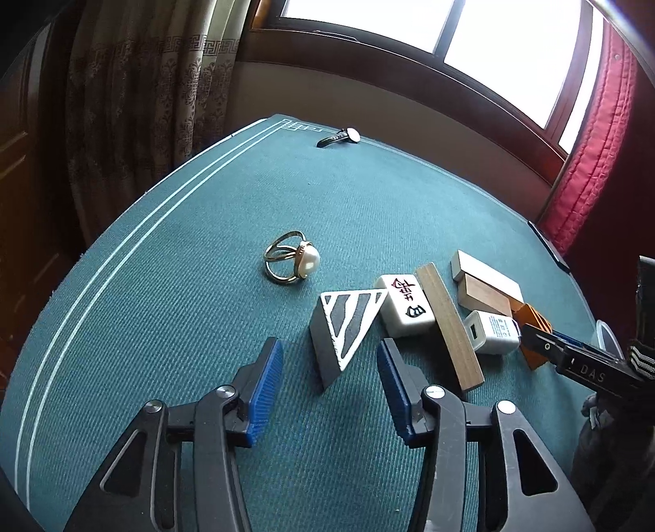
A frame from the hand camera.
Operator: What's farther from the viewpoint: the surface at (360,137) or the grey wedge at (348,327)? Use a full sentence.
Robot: Of the surface at (360,137) and the grey wedge at (348,327), the one farther from the camera is the surface at (360,137).
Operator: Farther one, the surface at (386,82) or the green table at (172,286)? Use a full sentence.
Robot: Of the surface at (386,82) and the green table at (172,286), the more distant from the viewpoint is the surface at (386,82).
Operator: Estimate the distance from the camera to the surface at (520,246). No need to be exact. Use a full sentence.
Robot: The z-distance from the camera to the surface at (520,246) is 34 cm.
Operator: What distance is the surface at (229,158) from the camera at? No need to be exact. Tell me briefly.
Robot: The surface at (229,158) is at a depth of 27 cm.
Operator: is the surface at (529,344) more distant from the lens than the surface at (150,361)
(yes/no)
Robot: yes
